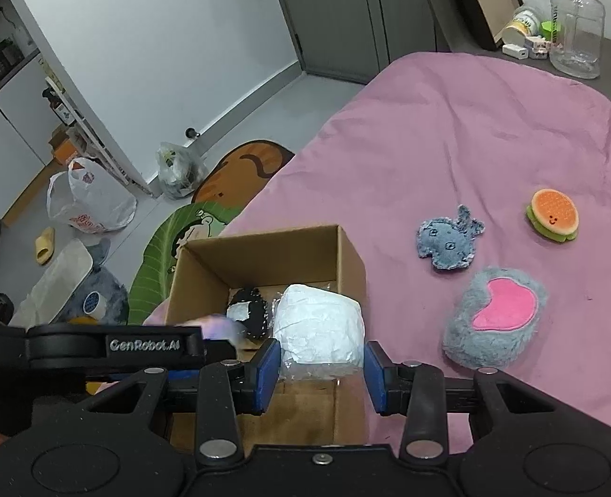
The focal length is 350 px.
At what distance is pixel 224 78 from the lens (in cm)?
133.0

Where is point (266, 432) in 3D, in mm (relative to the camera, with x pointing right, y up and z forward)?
(-38, -167, 290)

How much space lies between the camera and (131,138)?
115.6 cm

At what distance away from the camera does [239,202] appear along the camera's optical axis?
3.827ft

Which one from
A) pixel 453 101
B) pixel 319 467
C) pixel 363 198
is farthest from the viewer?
pixel 453 101

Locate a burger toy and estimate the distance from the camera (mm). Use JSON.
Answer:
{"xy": [553, 216], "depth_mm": 300}

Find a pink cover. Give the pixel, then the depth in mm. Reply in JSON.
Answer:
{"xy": [501, 117], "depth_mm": 416}

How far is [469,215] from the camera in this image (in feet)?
1.10

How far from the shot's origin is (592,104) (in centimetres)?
37.8

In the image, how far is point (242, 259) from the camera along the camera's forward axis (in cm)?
33.8

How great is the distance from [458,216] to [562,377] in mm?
195

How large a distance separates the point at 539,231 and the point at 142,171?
1.32 m

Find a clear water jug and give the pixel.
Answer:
(576, 22)

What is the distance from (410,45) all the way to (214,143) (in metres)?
0.89

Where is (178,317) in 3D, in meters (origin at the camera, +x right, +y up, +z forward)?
(-0.115, -0.061, 0.300)

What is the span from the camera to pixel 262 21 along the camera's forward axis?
130.9 cm

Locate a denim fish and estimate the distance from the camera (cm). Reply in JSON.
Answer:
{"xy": [449, 244], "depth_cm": 32.6}

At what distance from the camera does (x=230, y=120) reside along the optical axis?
1433 millimetres

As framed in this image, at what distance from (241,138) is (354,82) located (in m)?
0.56

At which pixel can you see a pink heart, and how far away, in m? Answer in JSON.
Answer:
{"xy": [496, 320], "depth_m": 0.222}

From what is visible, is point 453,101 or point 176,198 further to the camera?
point 176,198

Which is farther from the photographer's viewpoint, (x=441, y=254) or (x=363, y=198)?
(x=363, y=198)
